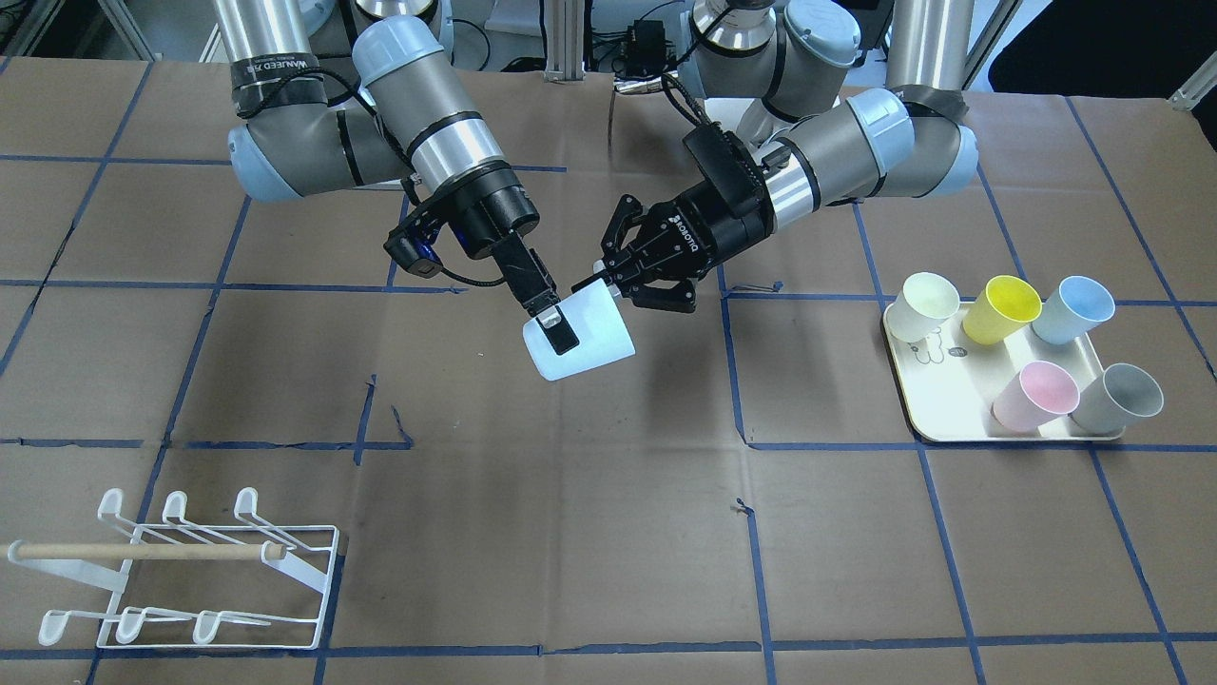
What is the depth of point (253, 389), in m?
0.871
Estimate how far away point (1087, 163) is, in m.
1.157
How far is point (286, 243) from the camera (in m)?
0.991
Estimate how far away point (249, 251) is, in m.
0.983
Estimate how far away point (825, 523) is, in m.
0.822
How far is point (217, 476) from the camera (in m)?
0.810
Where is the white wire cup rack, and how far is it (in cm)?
(146, 628), 71.6 cm
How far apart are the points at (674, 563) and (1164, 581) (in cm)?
59.5
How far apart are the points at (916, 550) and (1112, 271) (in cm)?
60.5
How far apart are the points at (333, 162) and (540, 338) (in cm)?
28.1
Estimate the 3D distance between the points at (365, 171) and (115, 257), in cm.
56.5
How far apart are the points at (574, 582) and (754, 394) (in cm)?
34.4
